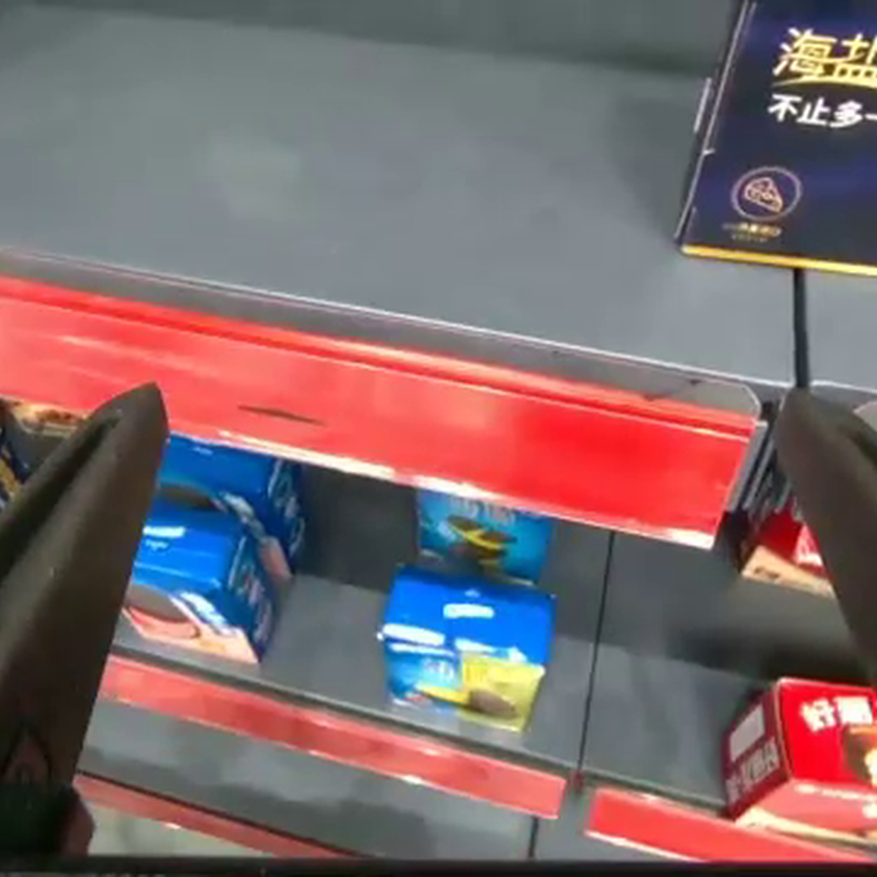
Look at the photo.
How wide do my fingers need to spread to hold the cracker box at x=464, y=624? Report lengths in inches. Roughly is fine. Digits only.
4
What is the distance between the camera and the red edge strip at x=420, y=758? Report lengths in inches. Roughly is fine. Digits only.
21
